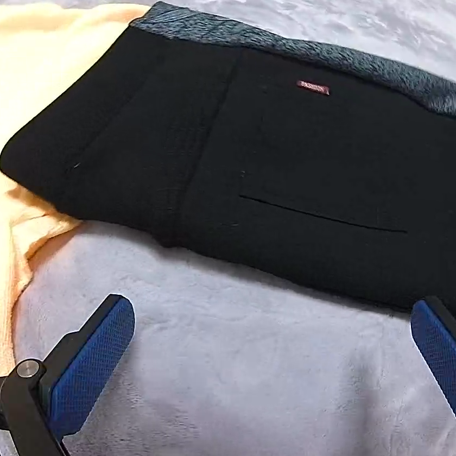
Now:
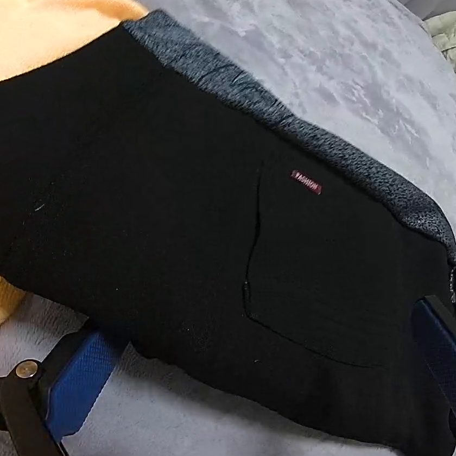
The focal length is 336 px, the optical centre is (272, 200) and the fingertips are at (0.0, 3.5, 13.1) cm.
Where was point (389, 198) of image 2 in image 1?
[404, 86]
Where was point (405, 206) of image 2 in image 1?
[425, 91]
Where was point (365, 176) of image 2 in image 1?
[372, 70]
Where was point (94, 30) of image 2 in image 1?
[115, 34]
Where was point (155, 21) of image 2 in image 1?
[156, 11]
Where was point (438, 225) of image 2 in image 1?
out of view
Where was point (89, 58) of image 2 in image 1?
[114, 54]
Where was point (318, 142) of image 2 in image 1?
[316, 51]
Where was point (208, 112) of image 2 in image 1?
[212, 56]
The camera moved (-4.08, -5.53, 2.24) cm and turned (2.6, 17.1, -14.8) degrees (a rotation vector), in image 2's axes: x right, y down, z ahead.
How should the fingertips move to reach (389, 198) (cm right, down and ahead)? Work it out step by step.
In image 1: (404, 86)
Lens distortion: too large to triangulate
Estimated depth ≈ 24.1 cm
Right of the camera ≈ 8.8 cm
Down from the camera ≈ -0.2 cm
From the fingertips = (right, down, depth) - fingertips = (8.8, -0.2, 24.1) - (0.0, 3.5, 13.1) = (8.8, -3.7, 11.0) cm
Between the fingers? no
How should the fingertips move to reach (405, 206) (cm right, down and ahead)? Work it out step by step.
In image 1: (425, 91)
Lens distortion: too large to triangulate
Estimated depth ≈ 24.8 cm
Right of the camera ≈ 10.4 cm
Down from the camera ≈ 0.4 cm
From the fingertips = (right, down, depth) - fingertips = (10.4, 0.4, 24.8) - (0.0, 3.5, 13.1) = (10.4, -3.1, 11.7) cm
Between the fingers? no
